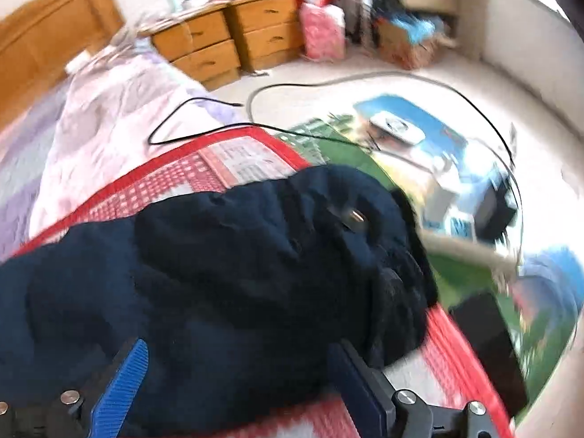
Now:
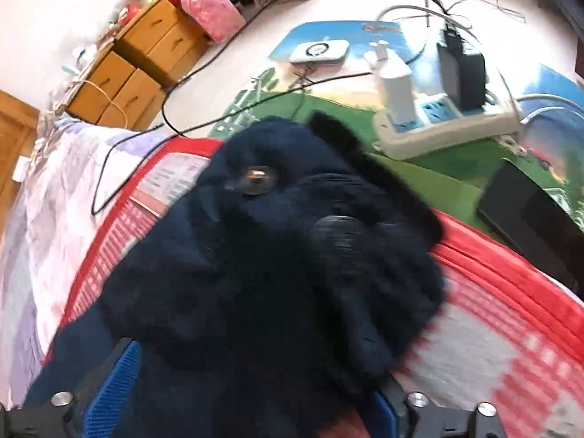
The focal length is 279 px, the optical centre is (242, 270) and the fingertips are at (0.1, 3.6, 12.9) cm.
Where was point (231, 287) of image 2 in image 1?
[305, 280]
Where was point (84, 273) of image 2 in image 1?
[118, 188]
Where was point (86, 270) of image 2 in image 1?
[121, 186]
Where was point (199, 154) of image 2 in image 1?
[280, 156]
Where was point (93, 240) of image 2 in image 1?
[140, 165]
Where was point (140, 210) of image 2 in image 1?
[205, 166]
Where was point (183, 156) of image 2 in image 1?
[262, 147]
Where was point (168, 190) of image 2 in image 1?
[240, 166]
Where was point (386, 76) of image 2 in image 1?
[442, 184]
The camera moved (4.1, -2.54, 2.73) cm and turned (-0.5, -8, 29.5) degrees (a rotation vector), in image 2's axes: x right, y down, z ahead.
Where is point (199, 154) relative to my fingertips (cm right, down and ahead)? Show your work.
Same point in image 1: (280, 156)
Lens distortion: small
Without the rotation = (280, 156) rotated by (0.5, 8, -29.5) degrees = (255, 138)
Parallax in x = 255 − 199 = 56 px
Pixels from centre = 255 − 242 = 13 px
Depth = (focal length × move right − pixels from centre × move ahead) ÷ parallax = (279 × 4.1 − 13 × 2.73) ÷ 56 = (1143.9 − 35.49) ÷ 56 = 1108.41 ÷ 56 = 19.8 cm
Right of the camera ≈ -3.2 cm
Down from the camera ≈ -8.9 cm
Offset = (right, down, depth) − fingertips = (-3.2, -8.9, 19.8) − (0.1, 3.6, 12.9) = (-3.3, -12.5, 6.9) cm
Would the fingertips close on that exact spot? no
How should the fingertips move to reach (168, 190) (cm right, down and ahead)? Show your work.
Same point in image 1: (240, 166)
Lens distortion: small
Without the rotation = (240, 166) rotated by (0.5, 8, -29.5) degrees = (226, 168)
Parallax in x = 226 − 168 = 58 px
Pixels from centre = 226 − 242 = -16 px
Depth = (focal length × move right − pixels from centre × move ahead) ÷ parallax = (279 × 4.1 − (-16) × 2.73) ÷ 58 = (1143.9 − (-43.68)) ÷ 58 = 1187.58 ÷ 58 = 20.5 cm
Right of the camera ≈ -5.8 cm
Down from the camera ≈ -6.2 cm
Offset = (right, down, depth) − fingertips = (-5.8, -6.2, 20.5) − (0.1, 3.6, 12.9) = (-5.9, -9.8, 7.6) cm
Would the fingertips close on that exact spot? no
